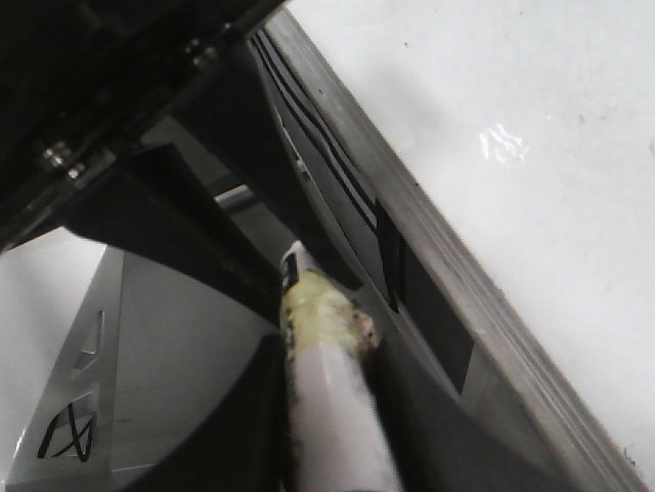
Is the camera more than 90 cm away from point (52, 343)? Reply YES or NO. NO.
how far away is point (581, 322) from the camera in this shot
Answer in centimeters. It's roughly 17.3 cm from the lens.
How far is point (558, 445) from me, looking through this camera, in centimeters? About 17.2 cm.
